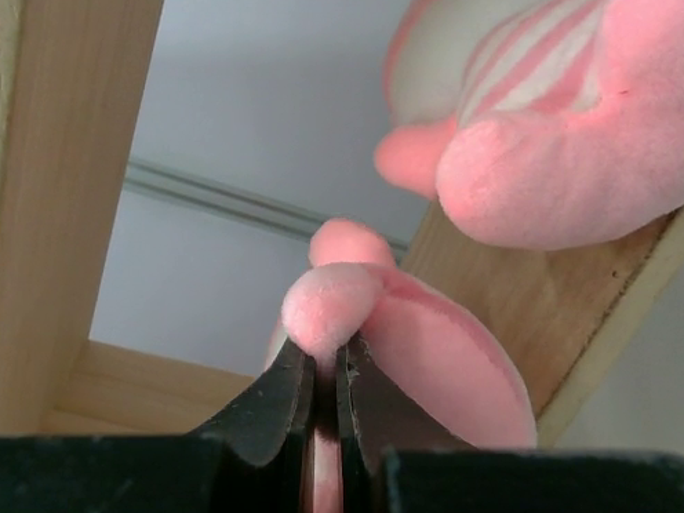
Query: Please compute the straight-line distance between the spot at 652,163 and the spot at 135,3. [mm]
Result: roughly 218 mm
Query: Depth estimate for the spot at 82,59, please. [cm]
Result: roughly 18.9 cm
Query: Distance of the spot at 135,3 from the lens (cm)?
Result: roughly 24.0 cm
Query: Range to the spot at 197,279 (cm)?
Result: roughly 63.1 cm
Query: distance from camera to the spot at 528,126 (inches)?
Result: roughly 5.8 in
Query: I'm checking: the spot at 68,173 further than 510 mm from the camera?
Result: no
